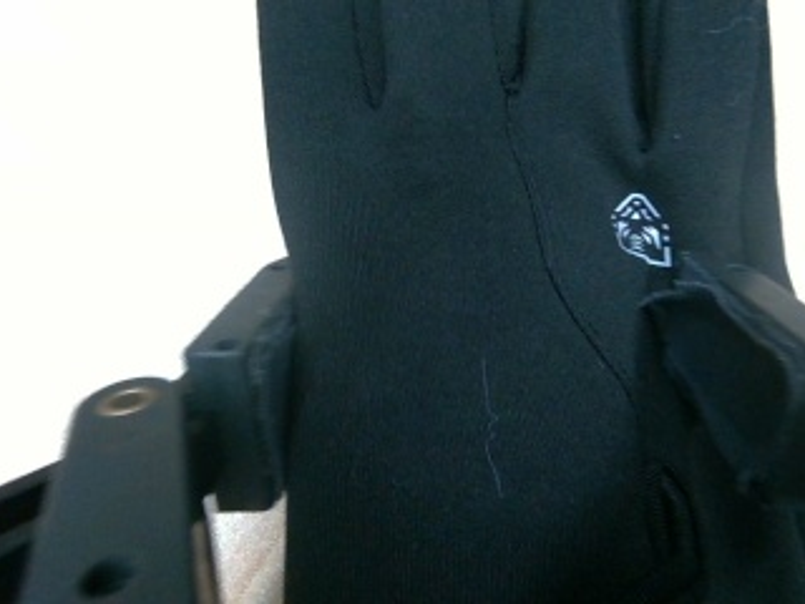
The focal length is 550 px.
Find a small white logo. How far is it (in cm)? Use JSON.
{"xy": [642, 232], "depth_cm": 9.8}
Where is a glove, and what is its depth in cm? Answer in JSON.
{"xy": [484, 313], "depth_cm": 9.3}
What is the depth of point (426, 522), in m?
0.085
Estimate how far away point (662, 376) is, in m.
0.095
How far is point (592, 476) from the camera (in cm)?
8.8
